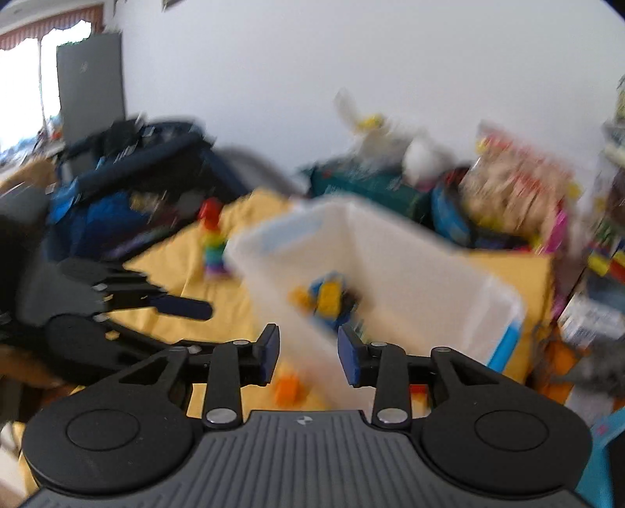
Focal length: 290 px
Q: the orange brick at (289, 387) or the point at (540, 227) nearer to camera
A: the orange brick at (289, 387)
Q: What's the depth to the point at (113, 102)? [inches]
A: 63.4 inches
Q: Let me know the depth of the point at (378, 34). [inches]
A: 20.8 inches
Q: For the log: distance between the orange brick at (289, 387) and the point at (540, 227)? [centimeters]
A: 44.5 centimeters
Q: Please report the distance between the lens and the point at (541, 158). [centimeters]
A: 40.5 centimeters
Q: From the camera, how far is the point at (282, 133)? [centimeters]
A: 89.1 centimeters
